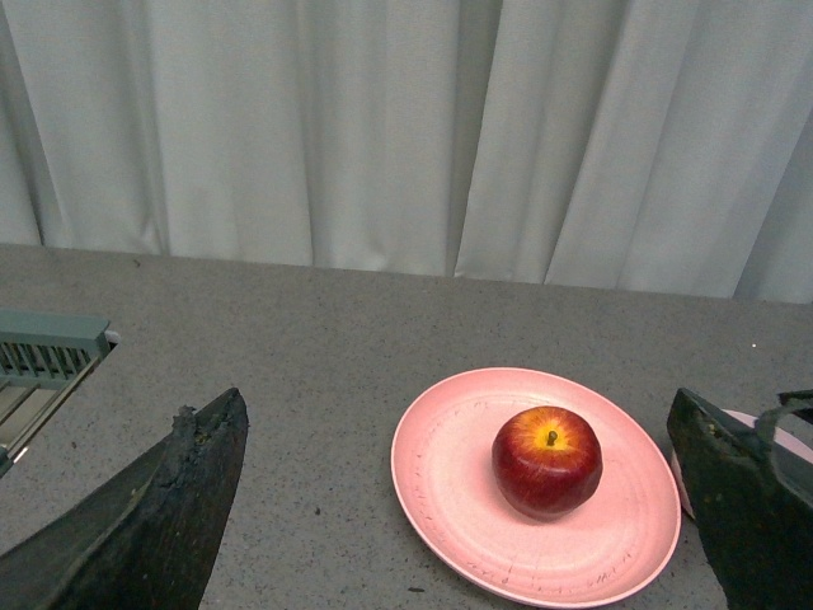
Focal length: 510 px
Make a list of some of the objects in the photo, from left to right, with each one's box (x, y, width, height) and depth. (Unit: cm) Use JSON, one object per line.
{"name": "green dish rack", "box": [0, 309, 112, 168], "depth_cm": 59.0}
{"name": "gray curtain", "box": [0, 0, 813, 302], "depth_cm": 59.1}
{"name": "pink plate", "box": [391, 369, 290, 240], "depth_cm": 37.8}
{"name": "red apple", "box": [492, 405, 110, 115], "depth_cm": 35.7}

